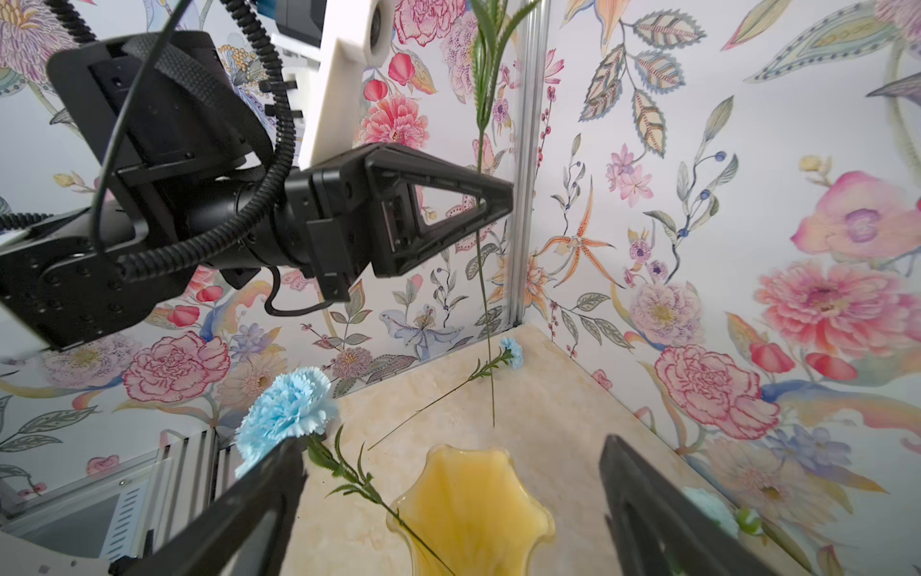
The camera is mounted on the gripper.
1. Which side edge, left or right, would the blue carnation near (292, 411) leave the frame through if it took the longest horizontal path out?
Right.
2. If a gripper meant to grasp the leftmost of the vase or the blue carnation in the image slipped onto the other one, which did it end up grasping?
The vase.
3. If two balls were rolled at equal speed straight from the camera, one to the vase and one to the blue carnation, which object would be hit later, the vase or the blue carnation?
The vase.
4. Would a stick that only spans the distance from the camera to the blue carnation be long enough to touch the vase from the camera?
No.
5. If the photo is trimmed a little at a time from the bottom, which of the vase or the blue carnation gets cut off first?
The vase.
